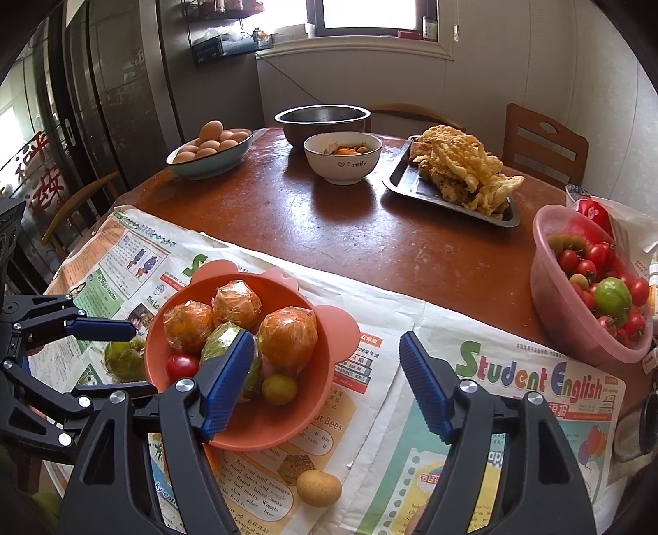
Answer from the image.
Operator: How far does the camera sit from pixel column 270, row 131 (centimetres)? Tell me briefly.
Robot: From the lens, pixel column 270, row 131 is about 59.5 centimetres away.
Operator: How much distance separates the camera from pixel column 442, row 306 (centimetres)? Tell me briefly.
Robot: Pixel column 442, row 306 has a depth from the camera of 21.0 centimetres.
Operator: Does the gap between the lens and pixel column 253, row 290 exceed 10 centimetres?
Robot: Yes
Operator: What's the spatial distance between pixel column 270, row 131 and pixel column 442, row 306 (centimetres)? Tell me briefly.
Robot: Straight-line distance, pixel column 270, row 131 to pixel column 442, row 306: 61.8 centimetres.
